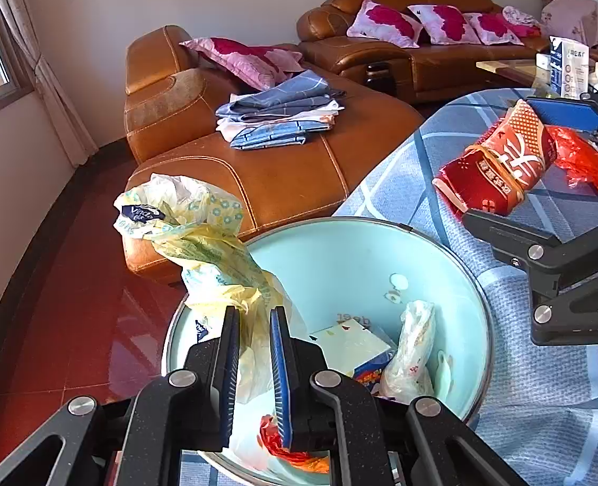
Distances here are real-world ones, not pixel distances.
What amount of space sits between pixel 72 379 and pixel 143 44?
1.474 meters

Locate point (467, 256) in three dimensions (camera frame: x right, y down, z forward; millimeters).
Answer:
(125, 10, 218)

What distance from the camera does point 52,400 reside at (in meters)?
0.761

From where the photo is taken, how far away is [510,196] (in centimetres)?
15.2

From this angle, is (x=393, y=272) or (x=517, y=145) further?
(x=393, y=272)

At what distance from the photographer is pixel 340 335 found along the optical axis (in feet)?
1.059

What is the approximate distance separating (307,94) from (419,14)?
179.8 cm

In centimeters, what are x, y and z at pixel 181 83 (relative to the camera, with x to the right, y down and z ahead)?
(-42.2, -59.5, 105.6)

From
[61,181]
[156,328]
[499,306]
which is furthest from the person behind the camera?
[61,181]

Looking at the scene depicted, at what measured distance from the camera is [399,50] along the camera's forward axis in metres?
1.644

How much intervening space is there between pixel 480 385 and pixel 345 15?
249.4 cm

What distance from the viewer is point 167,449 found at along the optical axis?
0.051 metres

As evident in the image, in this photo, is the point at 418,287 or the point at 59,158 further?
the point at 59,158

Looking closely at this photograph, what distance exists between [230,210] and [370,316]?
0.224 meters

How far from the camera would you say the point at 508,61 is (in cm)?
162.8

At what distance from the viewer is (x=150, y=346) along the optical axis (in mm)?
920

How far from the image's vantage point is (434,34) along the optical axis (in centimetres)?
186.9

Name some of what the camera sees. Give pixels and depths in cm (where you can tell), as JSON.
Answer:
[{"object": "white bag", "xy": [412, 349], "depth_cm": 25.0}, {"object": "red wrapper", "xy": [272, 441]}, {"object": "small carton", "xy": [359, 344], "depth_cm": 30.3}, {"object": "red plastic bag", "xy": [582, 158]}, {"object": "pale blue basin", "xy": [359, 254], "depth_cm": 29.2}, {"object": "brown leather sofa", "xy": [280, 164], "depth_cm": 85.7}]
